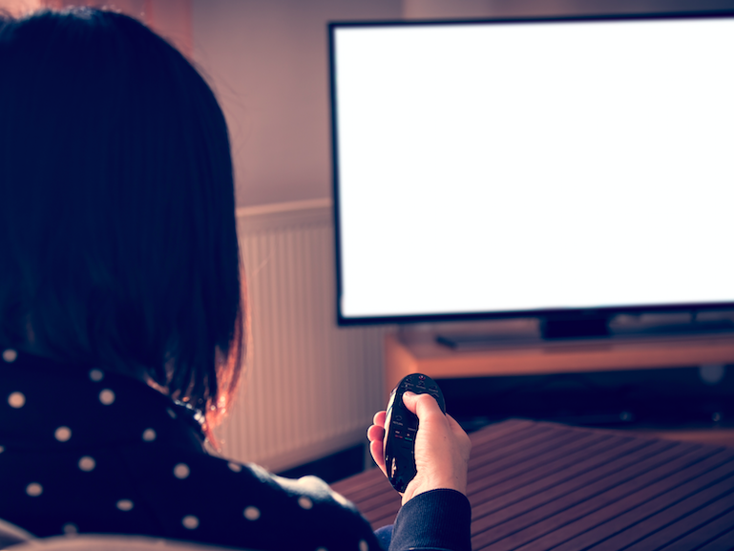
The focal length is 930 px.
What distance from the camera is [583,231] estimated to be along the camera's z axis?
8.33ft

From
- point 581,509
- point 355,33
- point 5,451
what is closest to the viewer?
point 5,451

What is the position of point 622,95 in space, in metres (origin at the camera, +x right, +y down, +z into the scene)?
(0.67, -0.47, 2.48)

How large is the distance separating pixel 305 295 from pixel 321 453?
526 millimetres

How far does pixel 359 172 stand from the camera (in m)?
2.49

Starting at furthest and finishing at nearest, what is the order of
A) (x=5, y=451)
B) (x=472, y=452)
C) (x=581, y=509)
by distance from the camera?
1. (x=472, y=452)
2. (x=581, y=509)
3. (x=5, y=451)

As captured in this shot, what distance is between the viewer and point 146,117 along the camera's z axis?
0.63 m

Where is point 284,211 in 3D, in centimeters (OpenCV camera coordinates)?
(-24, -19, 270)

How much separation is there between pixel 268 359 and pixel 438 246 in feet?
1.98

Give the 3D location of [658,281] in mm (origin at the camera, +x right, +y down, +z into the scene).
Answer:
(793, 16, 2570)

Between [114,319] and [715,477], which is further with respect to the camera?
[715,477]

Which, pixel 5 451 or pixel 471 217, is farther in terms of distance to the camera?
pixel 471 217

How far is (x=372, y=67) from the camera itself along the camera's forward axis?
2.45 metres

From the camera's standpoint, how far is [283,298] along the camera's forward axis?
107 inches

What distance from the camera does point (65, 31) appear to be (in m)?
0.63

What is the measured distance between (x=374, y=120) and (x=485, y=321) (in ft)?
2.28

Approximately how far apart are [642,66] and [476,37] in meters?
0.44

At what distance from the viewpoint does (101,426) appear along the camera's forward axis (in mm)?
578

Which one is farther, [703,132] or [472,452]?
[703,132]

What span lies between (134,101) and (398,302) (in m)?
1.95

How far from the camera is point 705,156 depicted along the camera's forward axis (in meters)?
2.52

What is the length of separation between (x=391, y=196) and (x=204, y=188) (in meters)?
1.85

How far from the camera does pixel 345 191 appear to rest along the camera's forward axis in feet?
8.17
